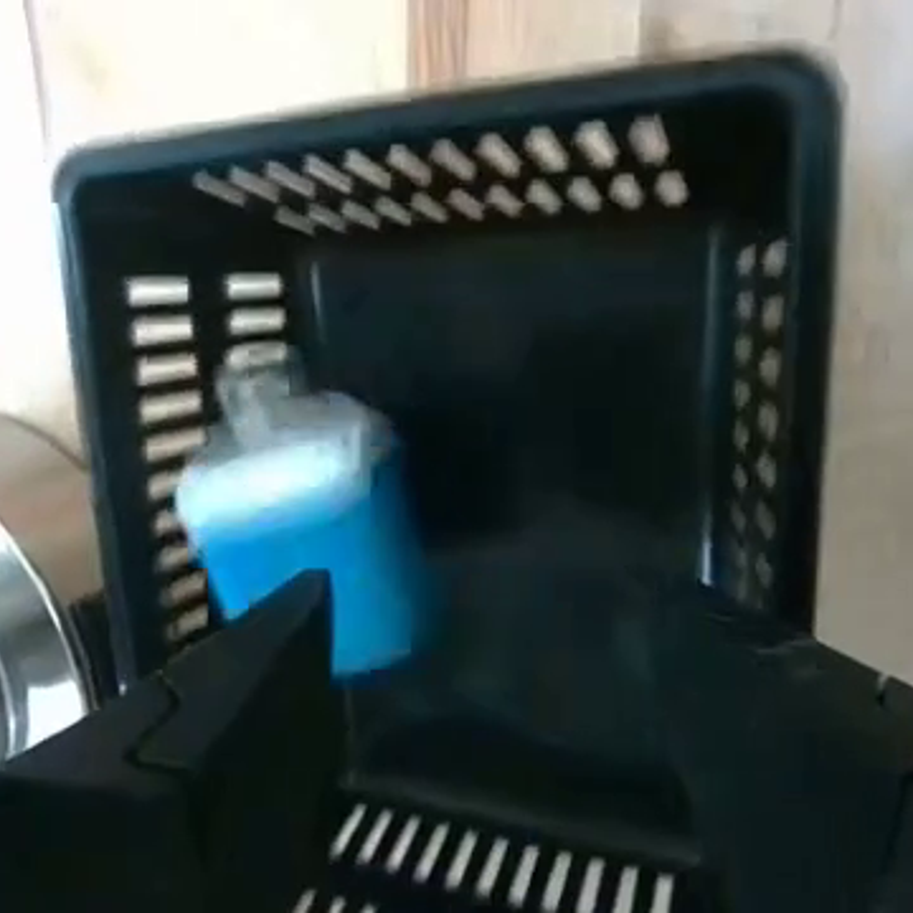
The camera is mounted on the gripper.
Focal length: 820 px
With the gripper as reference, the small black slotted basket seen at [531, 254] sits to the right.
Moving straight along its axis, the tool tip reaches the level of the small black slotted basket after 6.4 centimetres.
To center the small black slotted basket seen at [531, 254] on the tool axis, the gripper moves 1.1 centimetres to the right and 3.9 centimetres up.
